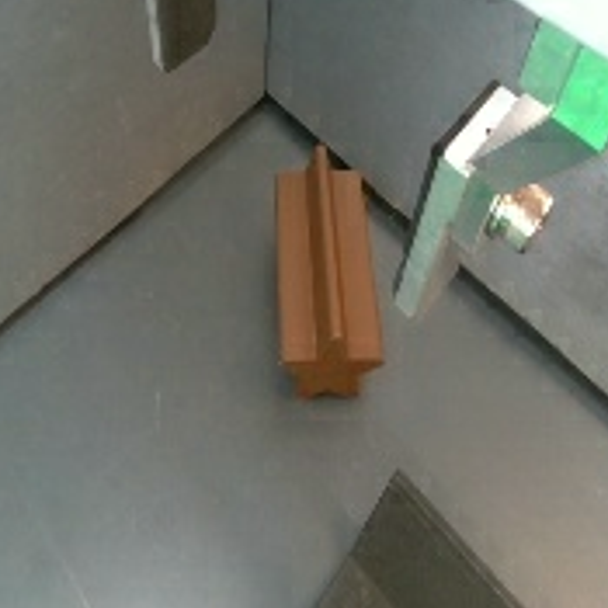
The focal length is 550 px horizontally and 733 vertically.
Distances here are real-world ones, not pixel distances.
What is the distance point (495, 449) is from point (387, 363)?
66 mm

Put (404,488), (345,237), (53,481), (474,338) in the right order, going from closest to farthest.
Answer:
1. (404,488)
2. (53,481)
3. (345,237)
4. (474,338)

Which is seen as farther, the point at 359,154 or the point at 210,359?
the point at 359,154

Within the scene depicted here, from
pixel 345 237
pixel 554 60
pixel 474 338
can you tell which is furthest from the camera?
pixel 474 338

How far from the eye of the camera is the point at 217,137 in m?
0.38

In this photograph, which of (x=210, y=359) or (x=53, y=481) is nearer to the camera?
(x=53, y=481)

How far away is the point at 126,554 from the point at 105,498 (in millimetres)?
25

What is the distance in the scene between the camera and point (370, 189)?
14.99 inches

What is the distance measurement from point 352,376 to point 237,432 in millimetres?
66

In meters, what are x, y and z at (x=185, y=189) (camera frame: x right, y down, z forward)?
(-0.081, -0.059, 0.367)

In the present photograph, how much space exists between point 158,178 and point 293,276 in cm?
11.8

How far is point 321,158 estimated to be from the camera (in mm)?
317

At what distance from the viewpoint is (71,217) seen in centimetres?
32.3

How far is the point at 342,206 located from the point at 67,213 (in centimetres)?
16.8

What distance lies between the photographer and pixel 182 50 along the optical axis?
15.6 centimetres

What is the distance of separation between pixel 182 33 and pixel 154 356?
18.7 cm

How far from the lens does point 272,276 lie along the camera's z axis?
344mm

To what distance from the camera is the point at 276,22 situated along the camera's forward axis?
395 mm

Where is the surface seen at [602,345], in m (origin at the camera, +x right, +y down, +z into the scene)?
(0.163, 0.017, 0.315)

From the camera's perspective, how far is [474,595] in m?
0.24

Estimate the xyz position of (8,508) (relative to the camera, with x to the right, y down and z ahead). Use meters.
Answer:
(-0.151, 0.079, 0.270)

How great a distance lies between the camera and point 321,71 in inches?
14.99
